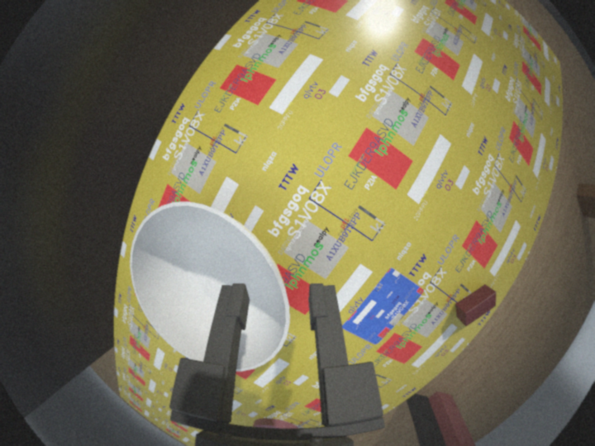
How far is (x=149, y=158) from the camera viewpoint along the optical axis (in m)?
0.209

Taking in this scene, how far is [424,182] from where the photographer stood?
176 millimetres

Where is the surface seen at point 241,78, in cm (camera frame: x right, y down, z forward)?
(-6.0, -15.5, 18.3)

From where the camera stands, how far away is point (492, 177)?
16.2cm

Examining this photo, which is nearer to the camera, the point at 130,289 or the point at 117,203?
the point at 130,289

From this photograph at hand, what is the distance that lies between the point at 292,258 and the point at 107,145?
15.78 inches

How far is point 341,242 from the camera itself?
0.640 feet

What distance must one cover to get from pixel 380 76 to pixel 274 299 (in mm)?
246

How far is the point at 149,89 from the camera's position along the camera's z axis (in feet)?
0.898

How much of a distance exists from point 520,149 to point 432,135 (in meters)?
0.155

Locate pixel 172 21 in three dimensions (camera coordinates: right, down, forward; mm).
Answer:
(-222, -356, 197)

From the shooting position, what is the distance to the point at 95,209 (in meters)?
0.299

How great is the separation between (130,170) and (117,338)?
1.227ft

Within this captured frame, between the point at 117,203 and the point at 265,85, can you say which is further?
the point at 117,203

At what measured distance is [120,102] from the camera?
231mm

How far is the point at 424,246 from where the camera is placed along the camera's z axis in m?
0.185

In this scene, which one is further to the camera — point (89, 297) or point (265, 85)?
point (89, 297)
